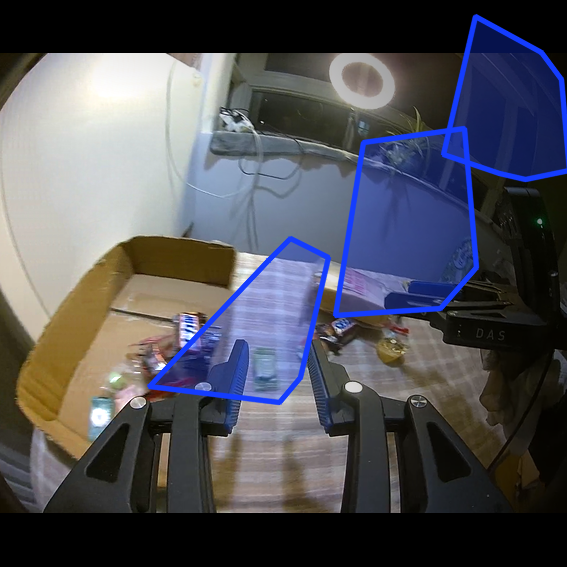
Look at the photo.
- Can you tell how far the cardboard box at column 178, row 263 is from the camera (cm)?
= 27.0
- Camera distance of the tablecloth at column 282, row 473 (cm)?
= 12.7
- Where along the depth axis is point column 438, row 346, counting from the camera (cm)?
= 27.3
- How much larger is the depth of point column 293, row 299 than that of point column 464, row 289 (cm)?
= 14.0
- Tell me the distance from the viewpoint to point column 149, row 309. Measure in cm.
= 22.7
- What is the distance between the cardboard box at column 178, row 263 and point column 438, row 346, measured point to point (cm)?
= 40.4
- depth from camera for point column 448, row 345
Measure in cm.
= 27.7
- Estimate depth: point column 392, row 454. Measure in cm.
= 14.1
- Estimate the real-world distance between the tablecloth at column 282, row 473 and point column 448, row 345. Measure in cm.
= 31.3
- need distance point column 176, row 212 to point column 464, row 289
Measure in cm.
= 64.5
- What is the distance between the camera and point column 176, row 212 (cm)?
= 55.0
